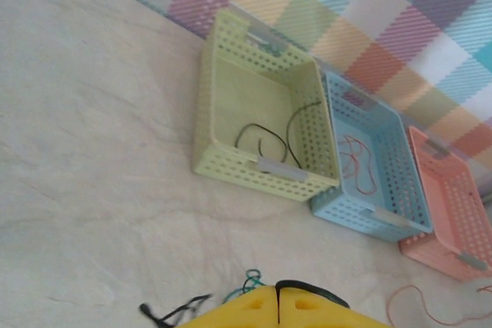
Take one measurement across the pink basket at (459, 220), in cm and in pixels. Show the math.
Physical size ≈ 32.4 cm
Opposite edges: (409, 129), (459, 280)
Apparent size = sqrt((459 - 409)^2 + (280 - 129)^2) = 159 px
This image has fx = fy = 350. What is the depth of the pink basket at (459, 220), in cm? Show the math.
Distance from the camera = focal length * physical size / apparent size = 350 * 32.4 / 159 = 71.3 cm
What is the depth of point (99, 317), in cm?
32.3
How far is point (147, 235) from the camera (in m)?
0.389
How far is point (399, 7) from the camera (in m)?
0.603
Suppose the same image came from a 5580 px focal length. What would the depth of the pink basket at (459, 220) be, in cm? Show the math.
Distance from the camera = focal length * physical size / apparent size = 5580 * 32.4 / 159 = 1137.1 cm
